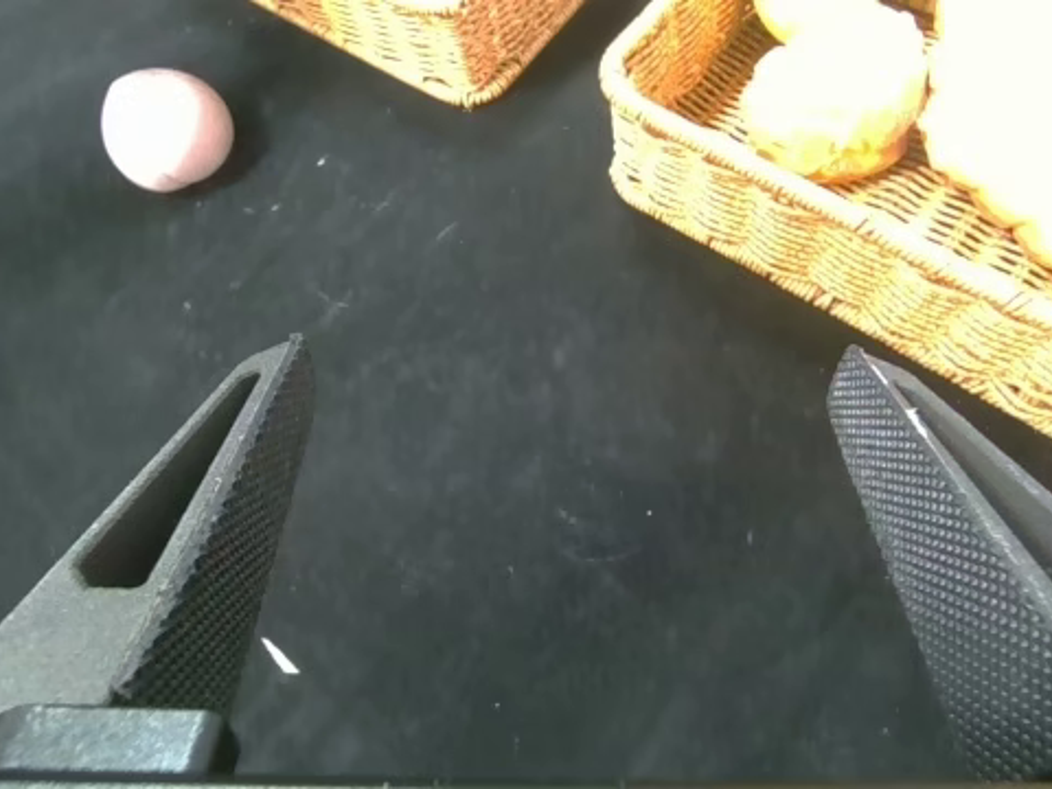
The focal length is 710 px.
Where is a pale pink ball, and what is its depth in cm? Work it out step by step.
Position in the image: (165, 119)
Endpoints: (109, 154), (219, 100)
Size in the image = sqrt((219 - 109)^2 + (154 - 100)^2) = 123 px
True size: about 6.8 cm
Distance = focal length * true size / size in the image = 710 * 6.8 / 123 = 39.3 cm
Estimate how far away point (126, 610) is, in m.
0.077
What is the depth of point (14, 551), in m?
0.346
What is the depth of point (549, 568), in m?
0.295
